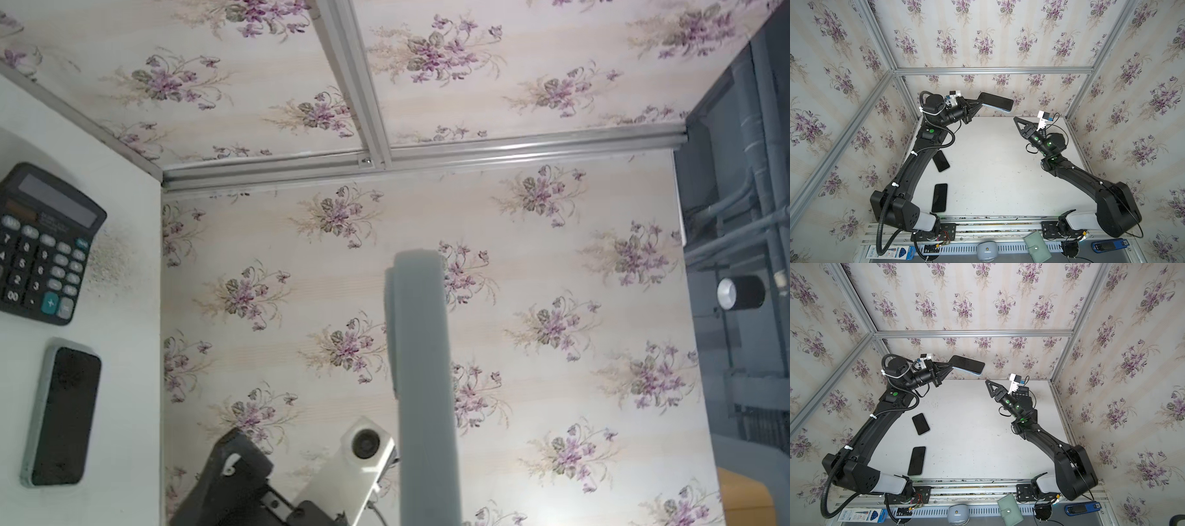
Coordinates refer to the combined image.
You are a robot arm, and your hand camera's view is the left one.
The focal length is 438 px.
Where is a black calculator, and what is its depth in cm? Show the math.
Pixel: (34, 243)
Endpoints: (9, 314), (53, 178)
Size in the image = √((53 − 9)² + (314 − 178)²) = 143 px
Real size ≈ 14.7 cm
Depth = focal length × real size / size in the image = 438 × 14.7 / 143 = 45.0 cm
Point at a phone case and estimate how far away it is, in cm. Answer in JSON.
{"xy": [424, 430], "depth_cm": 8.0}
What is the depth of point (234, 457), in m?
0.272
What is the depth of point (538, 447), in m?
0.787
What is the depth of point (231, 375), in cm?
80.1
